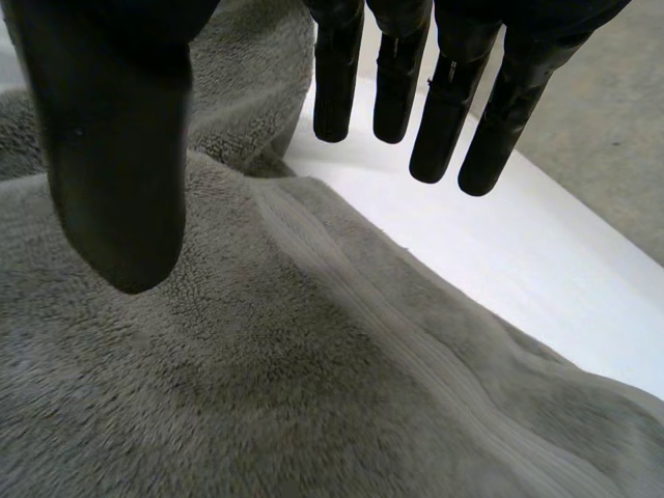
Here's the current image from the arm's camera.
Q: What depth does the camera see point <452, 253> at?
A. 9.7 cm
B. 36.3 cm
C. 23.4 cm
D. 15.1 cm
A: B. 36.3 cm
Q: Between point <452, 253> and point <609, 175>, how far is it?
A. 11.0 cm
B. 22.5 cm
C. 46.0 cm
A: C. 46.0 cm
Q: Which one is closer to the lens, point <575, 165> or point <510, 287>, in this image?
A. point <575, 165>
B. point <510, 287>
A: B. point <510, 287>
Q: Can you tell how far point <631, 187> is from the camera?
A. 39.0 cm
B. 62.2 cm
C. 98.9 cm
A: B. 62.2 cm
